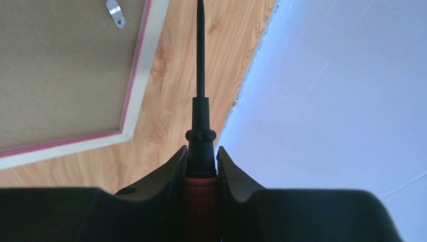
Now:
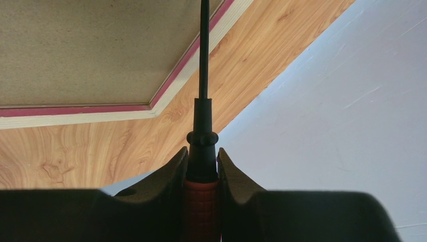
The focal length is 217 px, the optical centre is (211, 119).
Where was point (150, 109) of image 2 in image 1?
[121, 132]
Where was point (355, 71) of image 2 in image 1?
[304, 56]
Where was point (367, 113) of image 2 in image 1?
[327, 89]
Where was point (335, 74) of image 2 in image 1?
[290, 64]
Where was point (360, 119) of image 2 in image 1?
[323, 97]
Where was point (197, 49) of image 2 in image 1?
[136, 71]
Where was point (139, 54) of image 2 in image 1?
[89, 86]
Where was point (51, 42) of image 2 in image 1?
[11, 91]
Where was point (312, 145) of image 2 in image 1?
[295, 135]
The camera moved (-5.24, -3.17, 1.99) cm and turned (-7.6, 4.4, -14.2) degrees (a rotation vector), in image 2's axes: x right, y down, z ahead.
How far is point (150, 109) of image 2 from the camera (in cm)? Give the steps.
Match in image 1: (121, 132)
Lens distortion: small
Without the rotation = (121, 132) rotated by (7.6, -4.4, 14.2) degrees = (103, 78)
Disparity in x = 103 - 150 = -47 px
Pixels from centre = 103 - 211 = -108 px
Depth = (focal length × move right - pixels from centre × move ahead) / disparity = (217 × (-5.24) - (-108) × 1.99) / (-47) = (-1137.08 - (-214.92)) / (-47) = -922.16 / (-47) = 19.6 cm
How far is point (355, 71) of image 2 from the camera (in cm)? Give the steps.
Match in image 1: (304, 56)
Lens distortion: small
Without the rotation = (304, 56) rotated by (7.6, -4.4, 14.2) degrees = (304, 50)
Disparity in x = 304 - 355 = -51 px
Pixels from centre = 304 - 211 = 93 px
Depth = (focal length × move right - pixels from centre × move ahead) / disparity = (217 × (-5.24) - 93 × 1.99) / (-51) = (-1137.08 - 185.07) / (-51) = -1322.15 / (-51) = 25.9 cm
